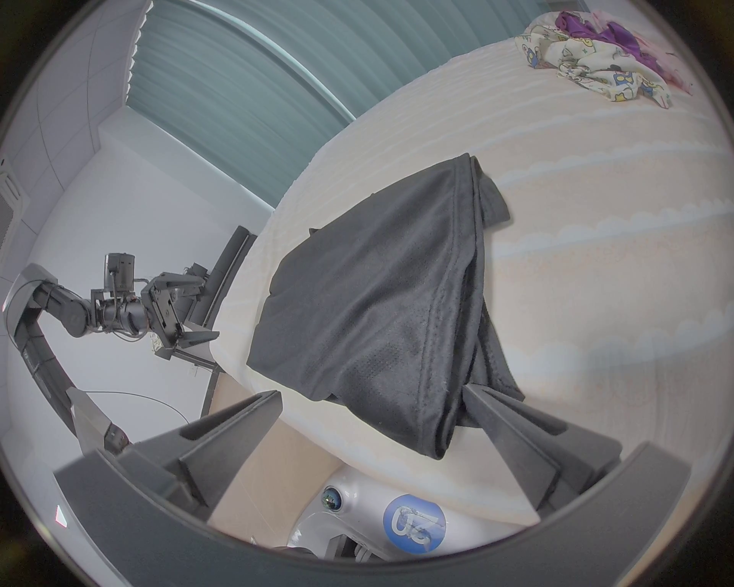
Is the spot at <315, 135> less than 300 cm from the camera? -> Yep.
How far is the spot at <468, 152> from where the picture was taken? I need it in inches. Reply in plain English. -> The camera sees the spot at <468, 152> at a depth of 7.1 in.
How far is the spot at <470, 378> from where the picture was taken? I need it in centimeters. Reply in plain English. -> The distance between the lens and the spot at <470, 378> is 9.0 cm.
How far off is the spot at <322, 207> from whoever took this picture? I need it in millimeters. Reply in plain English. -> The estimated depth of the spot at <322, 207> from the camera is 407 mm.
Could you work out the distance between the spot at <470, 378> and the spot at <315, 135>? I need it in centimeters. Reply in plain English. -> Straight-line distance, the spot at <470, 378> to the spot at <315, 135>: 195.5 cm.
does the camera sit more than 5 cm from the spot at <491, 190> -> Yep.
